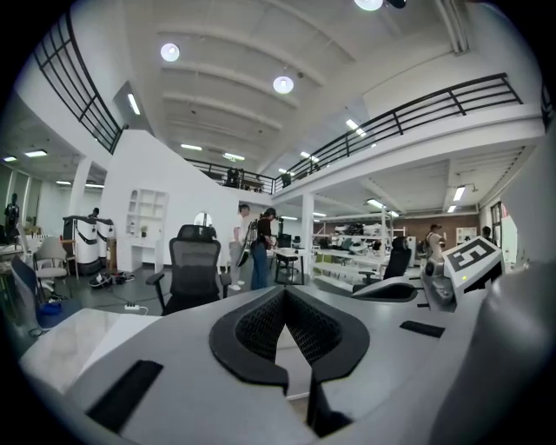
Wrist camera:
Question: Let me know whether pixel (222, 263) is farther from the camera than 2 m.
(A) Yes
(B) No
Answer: A

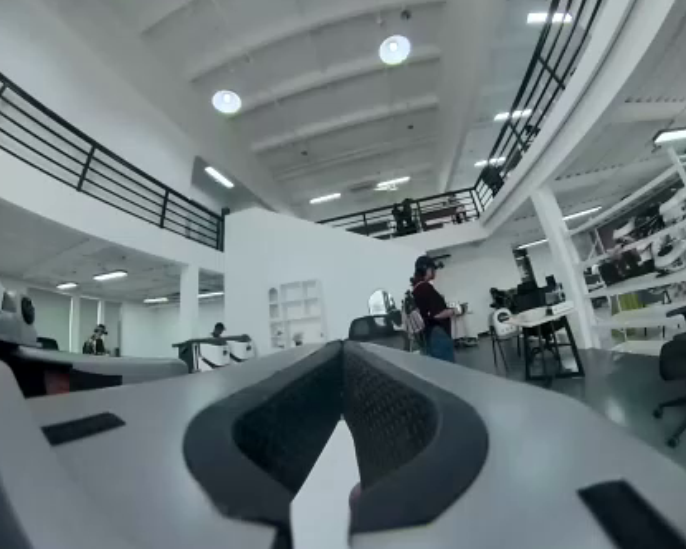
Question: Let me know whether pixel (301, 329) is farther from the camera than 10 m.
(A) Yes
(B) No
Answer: B

